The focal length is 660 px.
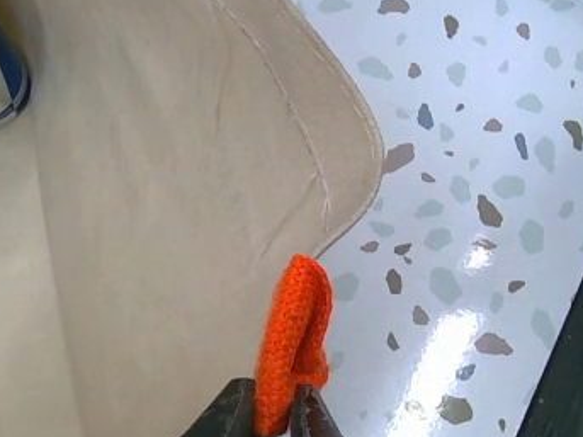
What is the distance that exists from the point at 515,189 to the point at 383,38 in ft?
0.386

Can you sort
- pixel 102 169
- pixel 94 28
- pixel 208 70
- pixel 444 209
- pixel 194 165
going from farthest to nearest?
1. pixel 444 209
2. pixel 102 169
3. pixel 94 28
4. pixel 194 165
5. pixel 208 70

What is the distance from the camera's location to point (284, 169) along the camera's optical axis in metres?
0.188

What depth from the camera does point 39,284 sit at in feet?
1.122

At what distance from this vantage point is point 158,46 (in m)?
0.231

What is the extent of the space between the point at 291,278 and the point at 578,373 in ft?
0.880

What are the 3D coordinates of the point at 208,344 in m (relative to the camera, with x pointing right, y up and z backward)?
(-0.030, -0.045, -0.237)

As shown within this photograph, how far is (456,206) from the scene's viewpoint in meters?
0.370

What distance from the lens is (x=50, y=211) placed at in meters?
0.345

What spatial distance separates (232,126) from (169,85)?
0.135 feet

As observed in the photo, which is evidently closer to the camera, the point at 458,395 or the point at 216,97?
the point at 216,97

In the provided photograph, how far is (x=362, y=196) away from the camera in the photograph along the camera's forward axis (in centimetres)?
15.7

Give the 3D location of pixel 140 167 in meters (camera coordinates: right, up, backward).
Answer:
(-0.060, 0.020, -0.270)

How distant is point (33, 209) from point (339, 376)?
0.601 ft

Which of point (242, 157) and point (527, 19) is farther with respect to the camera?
point (527, 19)

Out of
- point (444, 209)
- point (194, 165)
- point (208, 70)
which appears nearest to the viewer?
point (208, 70)

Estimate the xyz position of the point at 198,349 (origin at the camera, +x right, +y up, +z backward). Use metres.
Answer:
(-0.034, -0.048, -0.243)

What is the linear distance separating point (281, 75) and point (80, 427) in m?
0.229

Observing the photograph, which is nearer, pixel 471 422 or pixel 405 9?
pixel 471 422

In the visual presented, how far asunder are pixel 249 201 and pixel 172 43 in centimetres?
5.7

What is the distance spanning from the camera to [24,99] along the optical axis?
0.365 m

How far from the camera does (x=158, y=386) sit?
26.6cm

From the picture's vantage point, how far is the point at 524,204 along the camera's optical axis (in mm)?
373
